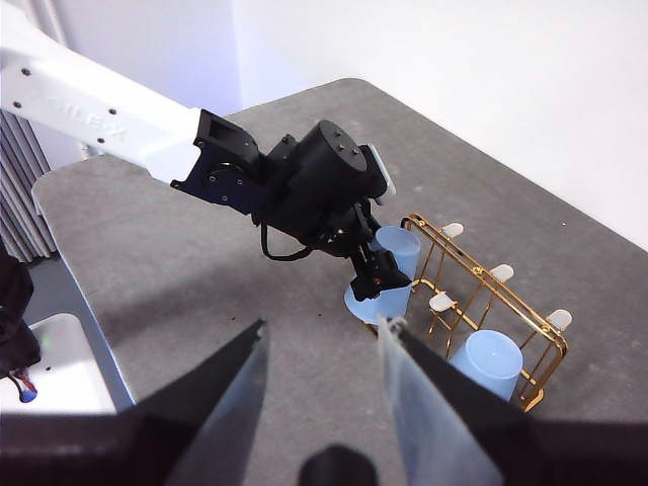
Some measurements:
### Quick one: depth of the surface at (190, 434)?
7.1 centimetres

### Quick one: depth of the surface at (313, 122)?
100.4 centimetres

### Quick one: depth of the surface at (374, 53)?
108.3 centimetres

### Quick one: depth of the surface at (493, 120)?
91.0 centimetres

### Quick one: depth of the surface at (382, 389)?
58.0 centimetres

